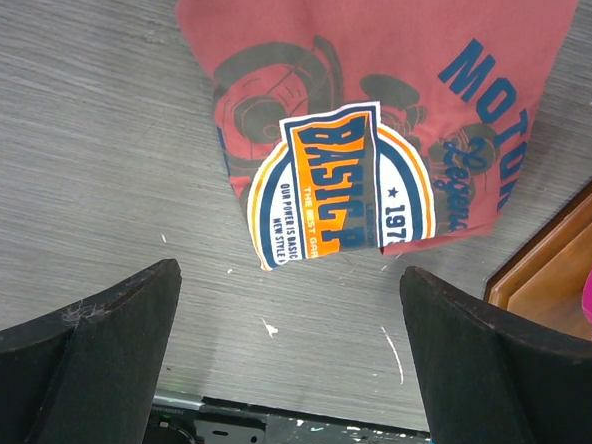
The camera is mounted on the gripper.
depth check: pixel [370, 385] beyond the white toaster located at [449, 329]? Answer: I can't see the white toaster here.
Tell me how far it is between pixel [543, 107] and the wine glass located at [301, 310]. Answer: I don't see the wine glass anywhere in the frame.
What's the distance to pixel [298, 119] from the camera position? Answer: 22.8 cm
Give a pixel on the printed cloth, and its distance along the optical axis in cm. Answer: [374, 113], 23.2 cm
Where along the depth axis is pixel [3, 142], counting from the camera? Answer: 25.9 cm
